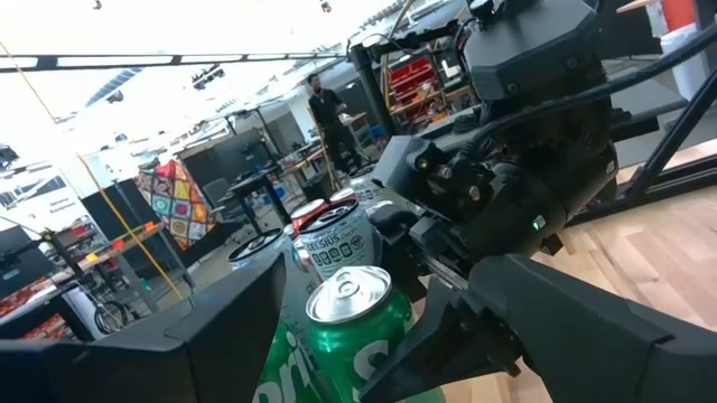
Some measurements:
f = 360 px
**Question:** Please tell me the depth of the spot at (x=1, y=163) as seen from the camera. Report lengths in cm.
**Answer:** The depth is 423.3 cm.

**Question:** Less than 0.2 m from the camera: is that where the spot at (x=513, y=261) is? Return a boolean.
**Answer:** true

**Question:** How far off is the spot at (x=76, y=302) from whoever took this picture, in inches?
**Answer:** Depth: 108.4 in.

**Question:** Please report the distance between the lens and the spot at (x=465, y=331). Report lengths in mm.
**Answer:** Around 180 mm.

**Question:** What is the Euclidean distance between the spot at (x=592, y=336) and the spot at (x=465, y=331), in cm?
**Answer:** That's roughly 11.6 cm.

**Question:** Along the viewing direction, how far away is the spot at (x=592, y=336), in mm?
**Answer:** Depth: 70 mm.

